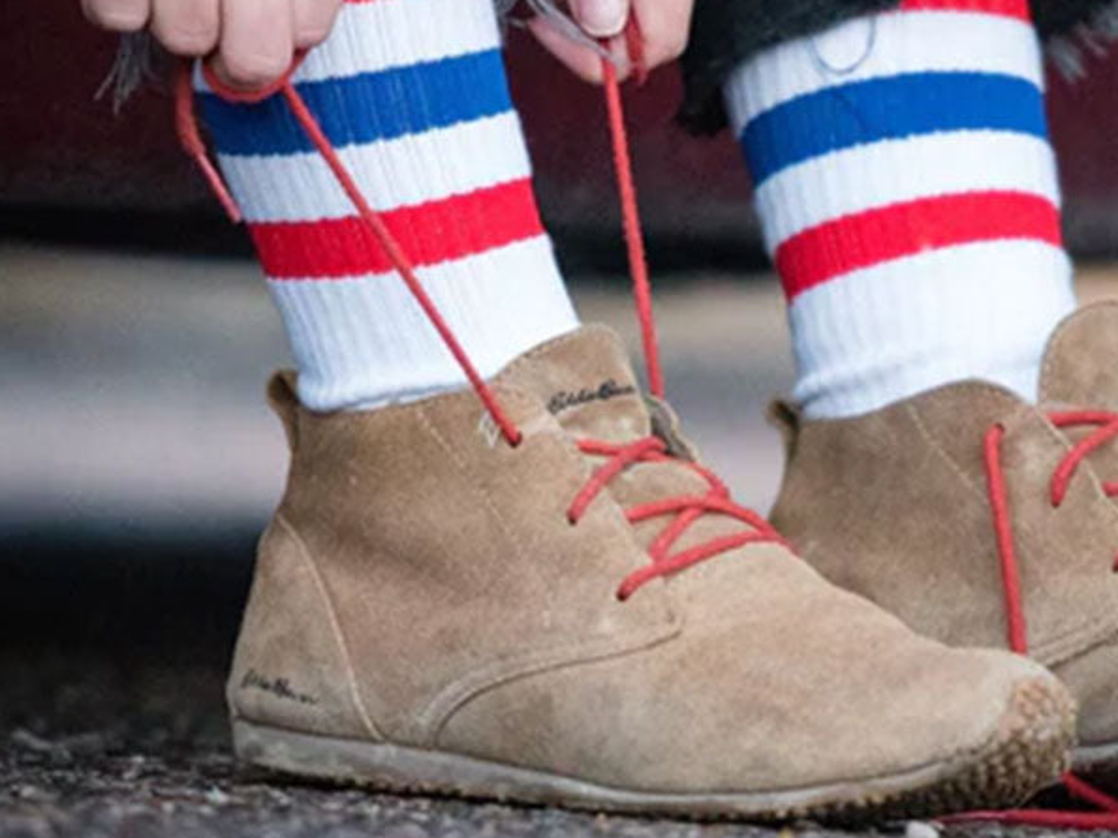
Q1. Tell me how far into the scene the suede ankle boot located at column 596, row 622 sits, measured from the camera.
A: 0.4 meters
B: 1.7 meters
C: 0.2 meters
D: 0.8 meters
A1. B

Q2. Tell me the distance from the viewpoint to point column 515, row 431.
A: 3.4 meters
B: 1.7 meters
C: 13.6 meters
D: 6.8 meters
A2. B

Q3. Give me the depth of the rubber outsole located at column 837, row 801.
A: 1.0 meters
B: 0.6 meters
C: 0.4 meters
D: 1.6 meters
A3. D

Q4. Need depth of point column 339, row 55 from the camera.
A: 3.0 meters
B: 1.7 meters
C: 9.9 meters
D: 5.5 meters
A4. B

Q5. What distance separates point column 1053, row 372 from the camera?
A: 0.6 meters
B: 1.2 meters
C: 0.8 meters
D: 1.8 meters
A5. D

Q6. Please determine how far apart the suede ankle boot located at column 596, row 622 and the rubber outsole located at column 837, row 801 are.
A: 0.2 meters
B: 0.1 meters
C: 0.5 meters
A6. B

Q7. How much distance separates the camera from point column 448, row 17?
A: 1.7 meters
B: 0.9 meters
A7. A

